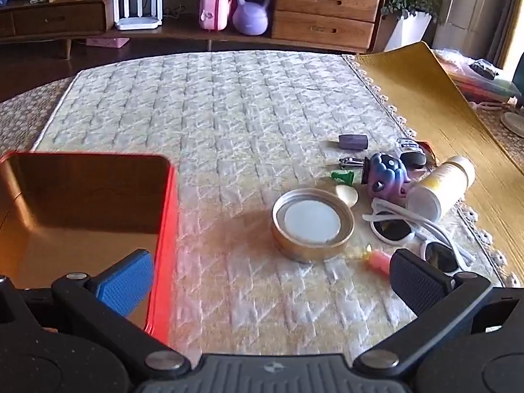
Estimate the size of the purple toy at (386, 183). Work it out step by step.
True span ≈ 4.6 cm
Edges: (383, 199), (392, 156)
Span in the image = √((392 − 383)² + (199 − 156)²) = 44 px
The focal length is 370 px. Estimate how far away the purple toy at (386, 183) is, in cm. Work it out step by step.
Depth = focal length × true span / span in the image = 370 × 4.6 / 44 = 38.7 cm
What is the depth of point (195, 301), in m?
0.276
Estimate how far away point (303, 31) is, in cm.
167.9
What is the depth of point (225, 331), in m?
0.257
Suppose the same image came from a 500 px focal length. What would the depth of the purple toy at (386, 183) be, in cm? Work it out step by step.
Depth = focal length × true span / span in the image = 500 × 4.6 / 44 = 52.3 cm
